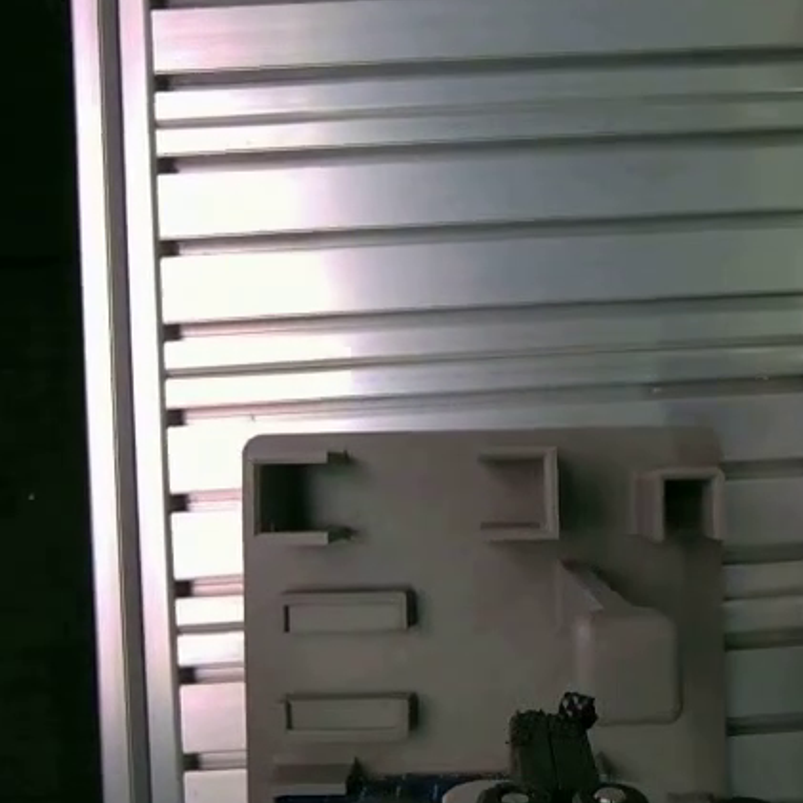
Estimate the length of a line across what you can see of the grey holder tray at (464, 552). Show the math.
True size ≈ 21.7 cm
Opposite edges: (244, 638), (723, 628)
Apparent size = √((723 - 244)² + (638 - 628)²) = 479 px
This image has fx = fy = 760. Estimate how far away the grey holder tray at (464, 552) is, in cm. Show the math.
Distance from the camera = focal length · true size / apparent size = 760 · 21.7 / 479 = 34.4 cm
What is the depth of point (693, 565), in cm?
34.5
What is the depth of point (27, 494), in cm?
115.3
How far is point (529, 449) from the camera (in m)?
0.305
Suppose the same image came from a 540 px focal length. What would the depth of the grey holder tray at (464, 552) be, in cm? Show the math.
Distance from the camera = focal length · true size / apparent size = 540 · 21.7 / 479 = 24.5 cm
